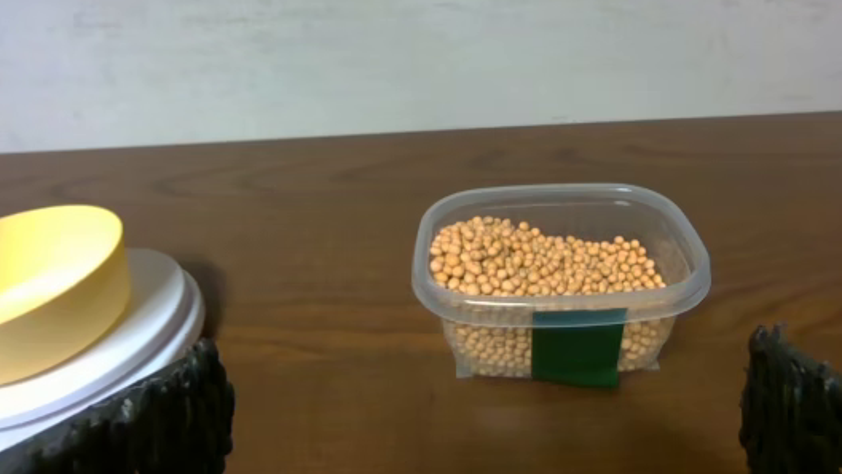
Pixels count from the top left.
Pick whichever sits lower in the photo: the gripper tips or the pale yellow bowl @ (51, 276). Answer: the gripper tips
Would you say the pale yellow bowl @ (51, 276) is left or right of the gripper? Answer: left
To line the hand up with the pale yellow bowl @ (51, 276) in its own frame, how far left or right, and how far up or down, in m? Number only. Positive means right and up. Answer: [-0.268, -0.100]
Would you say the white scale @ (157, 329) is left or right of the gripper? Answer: left
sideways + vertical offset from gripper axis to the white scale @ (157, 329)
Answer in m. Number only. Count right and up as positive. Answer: [-0.187, -0.116]
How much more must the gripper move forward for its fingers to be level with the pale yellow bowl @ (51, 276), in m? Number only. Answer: 0.201
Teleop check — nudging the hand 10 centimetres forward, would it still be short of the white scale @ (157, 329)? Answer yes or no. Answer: yes
